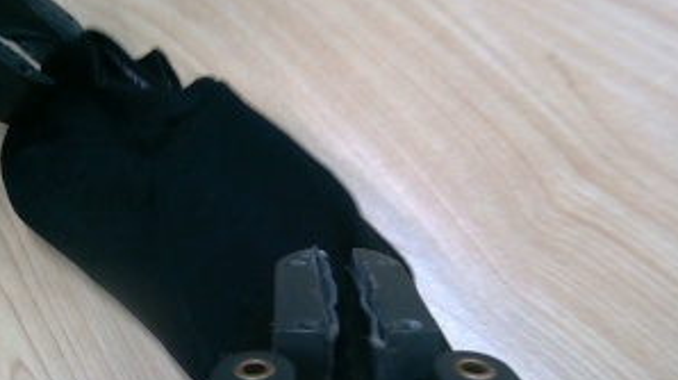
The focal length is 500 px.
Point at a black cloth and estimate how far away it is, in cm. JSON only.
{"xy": [160, 180], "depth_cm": 18.6}
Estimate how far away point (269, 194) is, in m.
0.17
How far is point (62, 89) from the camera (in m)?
0.21
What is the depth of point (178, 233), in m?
0.17
